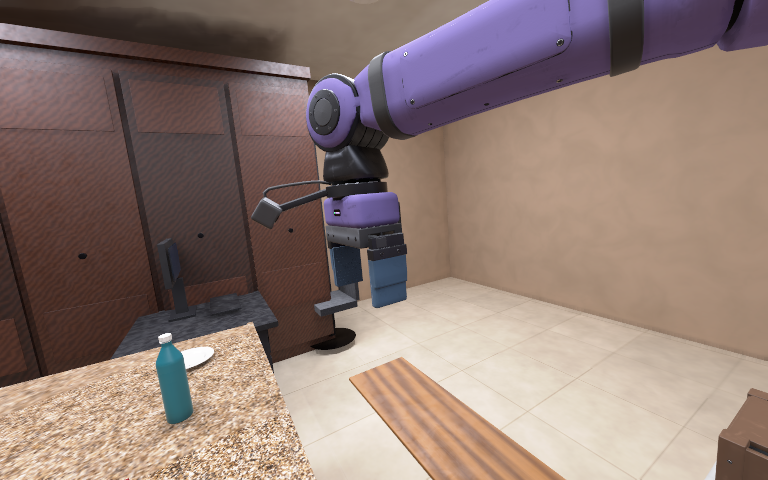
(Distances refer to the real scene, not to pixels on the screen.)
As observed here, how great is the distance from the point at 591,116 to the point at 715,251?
1669 mm

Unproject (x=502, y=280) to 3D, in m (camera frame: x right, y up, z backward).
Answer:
(1.780, -0.609, -4.507)

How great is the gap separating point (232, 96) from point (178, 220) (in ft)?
3.772

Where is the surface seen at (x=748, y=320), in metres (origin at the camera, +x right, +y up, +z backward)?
(2.966, -0.655, -2.441)

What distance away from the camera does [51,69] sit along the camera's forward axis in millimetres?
2038

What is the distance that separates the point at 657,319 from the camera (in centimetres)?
295.5

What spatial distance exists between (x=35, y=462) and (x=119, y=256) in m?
1.905

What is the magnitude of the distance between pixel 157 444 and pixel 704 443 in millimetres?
2676

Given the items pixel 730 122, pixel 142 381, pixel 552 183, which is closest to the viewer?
pixel 142 381

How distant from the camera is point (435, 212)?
520.0cm

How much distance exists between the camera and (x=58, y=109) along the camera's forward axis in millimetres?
2064

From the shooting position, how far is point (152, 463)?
0.769 metres

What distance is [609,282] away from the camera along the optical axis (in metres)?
3.273

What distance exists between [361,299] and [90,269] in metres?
3.084

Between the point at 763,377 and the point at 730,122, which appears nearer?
the point at 763,377

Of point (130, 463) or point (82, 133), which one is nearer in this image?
point (130, 463)

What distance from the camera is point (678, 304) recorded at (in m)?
2.802

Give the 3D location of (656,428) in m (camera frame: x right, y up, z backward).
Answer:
(1.671, -1.156, -1.839)

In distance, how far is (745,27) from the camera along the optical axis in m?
0.155

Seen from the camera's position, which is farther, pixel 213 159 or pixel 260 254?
pixel 260 254

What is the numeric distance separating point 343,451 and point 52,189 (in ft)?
8.701

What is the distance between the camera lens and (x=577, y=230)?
3.483 meters

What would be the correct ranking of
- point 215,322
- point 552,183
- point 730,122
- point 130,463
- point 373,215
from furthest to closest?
1. point 552,183
2. point 730,122
3. point 215,322
4. point 130,463
5. point 373,215
